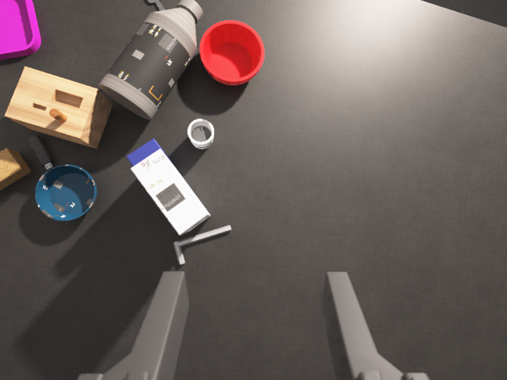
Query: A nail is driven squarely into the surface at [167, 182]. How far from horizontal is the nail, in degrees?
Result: 90
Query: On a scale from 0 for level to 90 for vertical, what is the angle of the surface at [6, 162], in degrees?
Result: 0
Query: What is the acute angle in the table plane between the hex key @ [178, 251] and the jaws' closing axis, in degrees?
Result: 18
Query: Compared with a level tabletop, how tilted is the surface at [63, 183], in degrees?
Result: 0
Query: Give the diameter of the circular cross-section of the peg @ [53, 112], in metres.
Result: 0.01
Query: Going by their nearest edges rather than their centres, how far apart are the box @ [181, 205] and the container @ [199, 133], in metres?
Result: 0.04
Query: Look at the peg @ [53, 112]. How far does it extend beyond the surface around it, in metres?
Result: 0.02
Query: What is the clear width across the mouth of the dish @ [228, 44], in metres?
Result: 0.07
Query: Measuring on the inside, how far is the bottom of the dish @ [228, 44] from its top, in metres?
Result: 0.03
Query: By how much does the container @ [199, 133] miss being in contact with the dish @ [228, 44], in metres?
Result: 0.06
